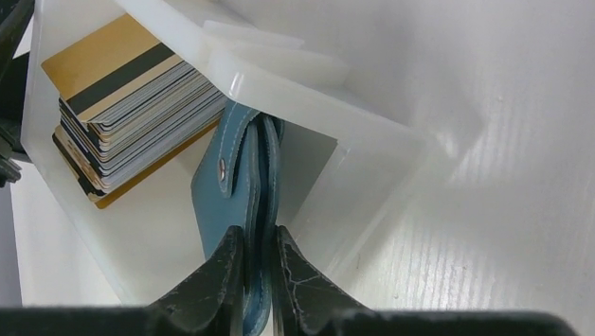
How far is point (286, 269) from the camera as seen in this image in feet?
0.33

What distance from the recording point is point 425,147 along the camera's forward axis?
16.0 cm

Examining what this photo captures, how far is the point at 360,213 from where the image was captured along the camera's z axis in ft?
0.57

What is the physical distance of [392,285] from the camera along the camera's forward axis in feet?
0.57

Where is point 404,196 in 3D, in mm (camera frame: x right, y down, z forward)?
(42, 12, 168)

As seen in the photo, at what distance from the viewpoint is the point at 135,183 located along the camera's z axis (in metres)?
0.19

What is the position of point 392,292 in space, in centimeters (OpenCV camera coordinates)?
(4.0, 5.3, 17.5)

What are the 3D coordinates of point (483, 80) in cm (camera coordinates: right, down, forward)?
(6.3, -2.9, 14.6)

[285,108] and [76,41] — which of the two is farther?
[76,41]

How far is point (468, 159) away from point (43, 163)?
0.653ft

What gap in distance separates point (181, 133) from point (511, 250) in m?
0.14

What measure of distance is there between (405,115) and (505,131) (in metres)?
0.04

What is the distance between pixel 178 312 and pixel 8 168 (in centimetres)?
18.9

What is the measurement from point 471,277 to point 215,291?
0.359 feet

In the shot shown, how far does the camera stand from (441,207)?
0.16 metres

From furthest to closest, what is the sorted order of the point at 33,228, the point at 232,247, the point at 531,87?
1. the point at 33,228
2. the point at 531,87
3. the point at 232,247

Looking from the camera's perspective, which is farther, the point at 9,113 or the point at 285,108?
the point at 9,113

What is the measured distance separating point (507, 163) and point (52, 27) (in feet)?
0.66

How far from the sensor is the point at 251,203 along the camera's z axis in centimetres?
13.7

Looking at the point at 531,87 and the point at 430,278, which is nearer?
the point at 531,87

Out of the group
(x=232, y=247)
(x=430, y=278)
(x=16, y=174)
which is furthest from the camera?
(x=16, y=174)

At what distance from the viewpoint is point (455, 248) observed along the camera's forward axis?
0.16 meters

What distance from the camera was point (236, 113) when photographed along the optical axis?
0.499ft
